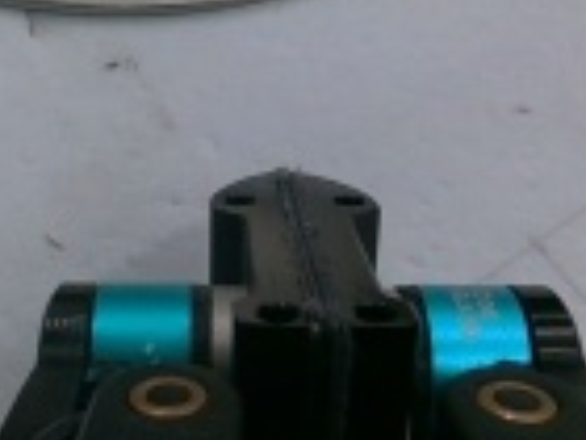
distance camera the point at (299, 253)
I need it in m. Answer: 0.083 metres
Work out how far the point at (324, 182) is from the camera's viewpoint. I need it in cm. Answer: 9.7 centimetres
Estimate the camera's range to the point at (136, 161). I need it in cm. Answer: 12.1 centimetres
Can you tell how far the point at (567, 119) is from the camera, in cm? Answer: 13.3 centimetres
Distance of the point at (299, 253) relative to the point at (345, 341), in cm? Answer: 1.3 centimetres
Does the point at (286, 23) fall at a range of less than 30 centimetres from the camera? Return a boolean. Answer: true
